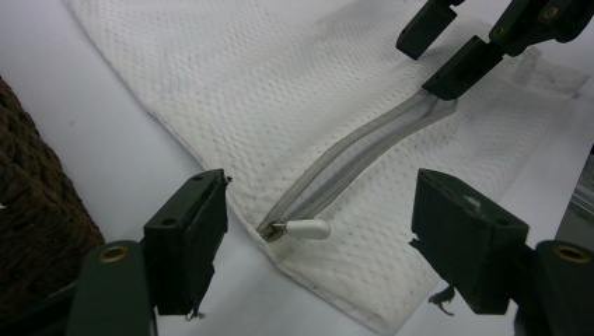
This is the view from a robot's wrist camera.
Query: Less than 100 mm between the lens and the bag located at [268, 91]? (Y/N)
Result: N
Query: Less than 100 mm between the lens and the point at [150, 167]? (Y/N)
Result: N
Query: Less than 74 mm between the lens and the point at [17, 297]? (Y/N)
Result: N
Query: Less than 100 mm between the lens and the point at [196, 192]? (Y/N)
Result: Y
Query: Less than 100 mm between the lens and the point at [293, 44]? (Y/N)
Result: N
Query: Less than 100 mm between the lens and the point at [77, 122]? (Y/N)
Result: N
